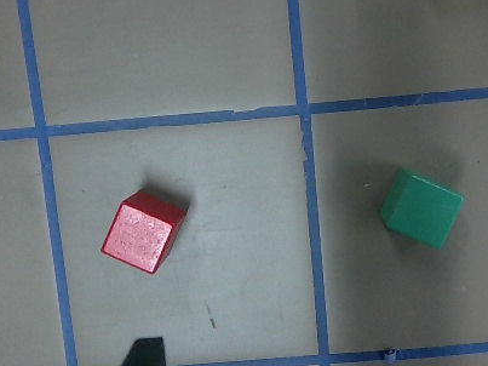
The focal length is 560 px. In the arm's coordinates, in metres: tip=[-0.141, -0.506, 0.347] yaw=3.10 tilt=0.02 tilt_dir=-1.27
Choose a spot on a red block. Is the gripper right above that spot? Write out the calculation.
Red block: pixel (147, 222)
Spot straight below the gripper: (308, 171)
Gap right in the picture ~ -0.136 m
Gap up in the picture ~ -0.033 m
Picture right, in the arm's axes = (cos(yaw), sin(yaw)) = (cos(3.10), sin(3.10)) = (-0.999, 0.042)
Picture up, in the arm's axes = (-sin(yaw), cos(yaw)) = (-0.042, -0.999)
Move = gap right * picture right + gap up * picture up = -0.136 * (-0.999, 0.042) + (-0.033) * (-0.042, -0.999) = (0.137, 0.027) m
Goal = tip + move = (-0.141, -0.506) + (0.137, 0.027) = (-0.004, -0.479) m
Distance to move = sqrt(0.137**2 + 0.027**2) = 0.140 m
Lined up (within 0.02 m)? 0.140 >= 0.02, so no
